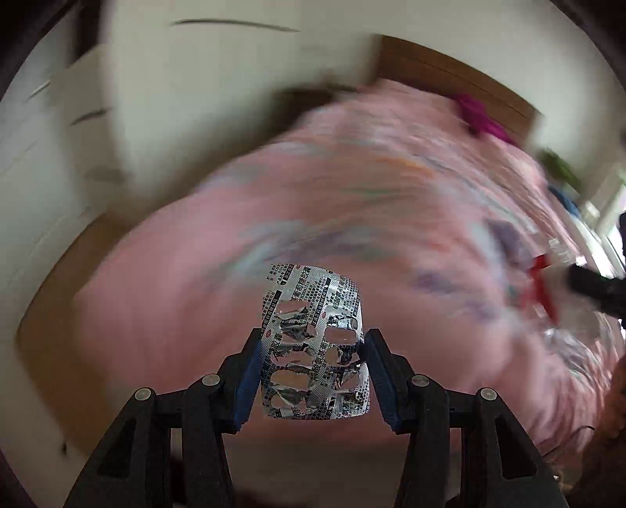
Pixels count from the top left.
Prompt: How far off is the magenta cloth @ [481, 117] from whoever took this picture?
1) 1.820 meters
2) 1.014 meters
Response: 2

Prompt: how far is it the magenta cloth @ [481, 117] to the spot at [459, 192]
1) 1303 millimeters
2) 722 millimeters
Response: 1

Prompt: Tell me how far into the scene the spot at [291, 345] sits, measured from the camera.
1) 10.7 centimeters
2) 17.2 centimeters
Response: 1

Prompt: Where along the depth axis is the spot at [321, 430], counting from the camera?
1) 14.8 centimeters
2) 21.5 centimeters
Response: 1

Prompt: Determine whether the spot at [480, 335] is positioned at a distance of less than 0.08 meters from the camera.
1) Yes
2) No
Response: 2

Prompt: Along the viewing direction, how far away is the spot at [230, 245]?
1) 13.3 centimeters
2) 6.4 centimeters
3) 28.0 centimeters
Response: 3

